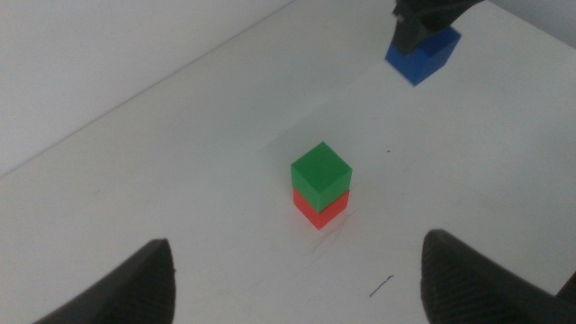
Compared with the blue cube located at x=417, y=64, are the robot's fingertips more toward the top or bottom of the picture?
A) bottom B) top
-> A) bottom
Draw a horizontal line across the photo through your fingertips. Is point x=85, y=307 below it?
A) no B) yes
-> B) yes
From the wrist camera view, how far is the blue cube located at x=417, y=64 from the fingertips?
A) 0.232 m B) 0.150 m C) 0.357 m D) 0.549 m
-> C) 0.357 m
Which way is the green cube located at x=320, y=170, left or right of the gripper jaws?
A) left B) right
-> B) right
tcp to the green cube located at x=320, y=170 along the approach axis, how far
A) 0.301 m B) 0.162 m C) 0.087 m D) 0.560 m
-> A) 0.301 m
